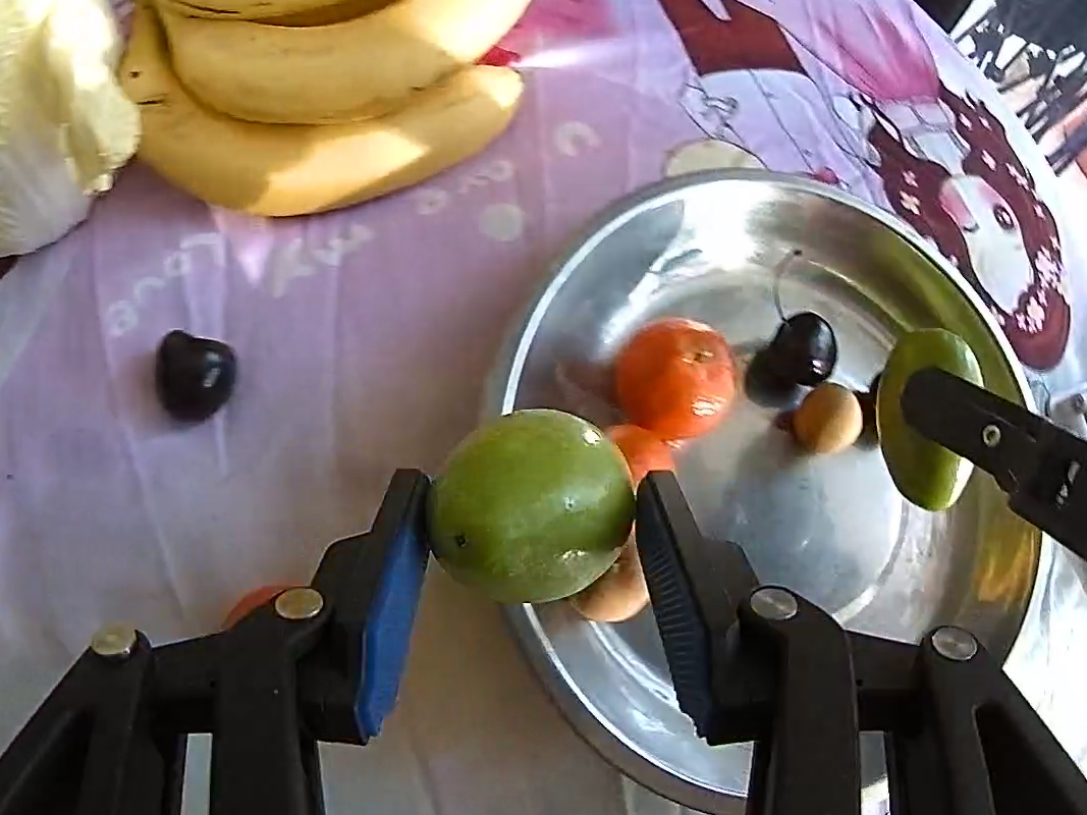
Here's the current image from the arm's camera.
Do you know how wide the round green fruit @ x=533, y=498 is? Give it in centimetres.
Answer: approximately 3.6 cm
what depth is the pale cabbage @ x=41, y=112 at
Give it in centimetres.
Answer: approximately 14.2 cm
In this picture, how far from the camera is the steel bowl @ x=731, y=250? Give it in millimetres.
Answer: approximately 242 mm
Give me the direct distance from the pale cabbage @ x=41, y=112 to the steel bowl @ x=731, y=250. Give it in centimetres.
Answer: approximately 25.7 cm
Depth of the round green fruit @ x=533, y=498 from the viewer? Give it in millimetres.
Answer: approximately 106 mm
